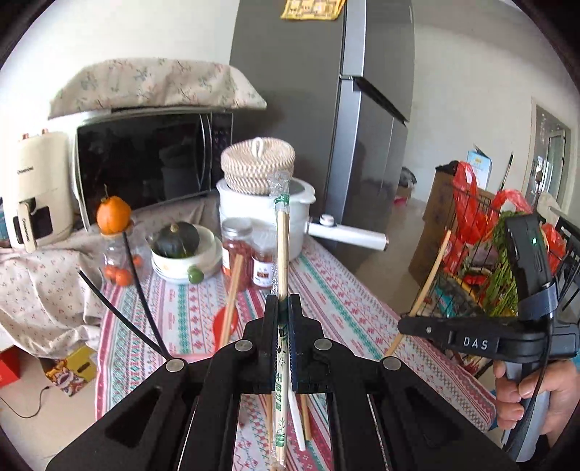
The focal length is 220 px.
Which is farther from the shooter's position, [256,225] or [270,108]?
[270,108]

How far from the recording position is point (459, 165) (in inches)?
13.05

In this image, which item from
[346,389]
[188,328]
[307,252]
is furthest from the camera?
[307,252]

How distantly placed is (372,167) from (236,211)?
566mm

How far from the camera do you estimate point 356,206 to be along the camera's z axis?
0.744 meters

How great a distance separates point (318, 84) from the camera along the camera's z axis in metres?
0.551

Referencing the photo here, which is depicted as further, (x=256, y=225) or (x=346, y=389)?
(x=256, y=225)

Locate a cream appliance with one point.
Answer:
(36, 195)

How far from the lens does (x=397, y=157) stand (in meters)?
1.053

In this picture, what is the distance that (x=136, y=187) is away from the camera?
1.505 feet

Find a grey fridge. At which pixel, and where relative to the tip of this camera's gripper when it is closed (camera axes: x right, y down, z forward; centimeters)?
[326, 108], offset (12.9, -44.3, 44.0)

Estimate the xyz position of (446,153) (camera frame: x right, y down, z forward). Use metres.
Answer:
(2.061, -1.156, 2.089)

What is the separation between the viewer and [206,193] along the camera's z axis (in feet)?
2.199

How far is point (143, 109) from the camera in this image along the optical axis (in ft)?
1.234

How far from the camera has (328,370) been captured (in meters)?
0.068

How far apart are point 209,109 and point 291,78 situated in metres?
0.307

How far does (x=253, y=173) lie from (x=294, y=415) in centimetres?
40.9

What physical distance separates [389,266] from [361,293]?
86.8 centimetres

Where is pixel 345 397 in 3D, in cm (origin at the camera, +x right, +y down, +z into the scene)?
(1.8, 4.6, 5.3)

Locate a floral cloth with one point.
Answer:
[151, 86]
